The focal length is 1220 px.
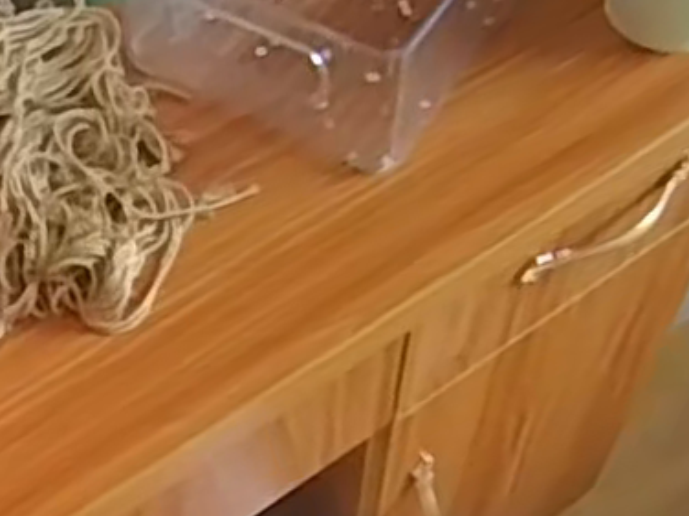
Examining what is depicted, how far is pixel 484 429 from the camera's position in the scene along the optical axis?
2.735 ft

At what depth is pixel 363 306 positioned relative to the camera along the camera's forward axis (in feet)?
1.676

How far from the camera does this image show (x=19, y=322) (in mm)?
500

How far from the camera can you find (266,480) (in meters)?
0.634

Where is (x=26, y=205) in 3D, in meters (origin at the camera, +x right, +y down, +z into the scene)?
(-0.134, -0.022, 0.508)

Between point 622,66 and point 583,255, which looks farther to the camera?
point 583,255

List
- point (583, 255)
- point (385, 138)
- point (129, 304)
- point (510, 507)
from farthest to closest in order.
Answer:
point (510, 507), point (583, 255), point (385, 138), point (129, 304)

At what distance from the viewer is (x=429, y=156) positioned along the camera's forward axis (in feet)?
1.847

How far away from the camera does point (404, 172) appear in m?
0.559

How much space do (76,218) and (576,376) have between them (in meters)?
0.440

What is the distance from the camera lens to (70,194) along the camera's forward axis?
519 mm

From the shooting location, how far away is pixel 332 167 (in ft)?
1.862

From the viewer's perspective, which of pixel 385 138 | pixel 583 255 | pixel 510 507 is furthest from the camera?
pixel 510 507

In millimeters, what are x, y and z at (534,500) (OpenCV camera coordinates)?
(153, 196, 990)

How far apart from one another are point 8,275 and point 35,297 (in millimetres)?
15

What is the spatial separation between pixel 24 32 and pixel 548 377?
0.445 metres

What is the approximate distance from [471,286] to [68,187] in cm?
22.3

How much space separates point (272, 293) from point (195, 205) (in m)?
0.058

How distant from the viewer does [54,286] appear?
50.3cm

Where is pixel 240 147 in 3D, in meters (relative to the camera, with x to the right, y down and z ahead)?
(-0.048, -0.051, 0.564)

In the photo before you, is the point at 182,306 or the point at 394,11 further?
the point at 394,11

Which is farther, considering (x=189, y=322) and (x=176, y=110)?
(x=176, y=110)

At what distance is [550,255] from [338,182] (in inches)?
6.35
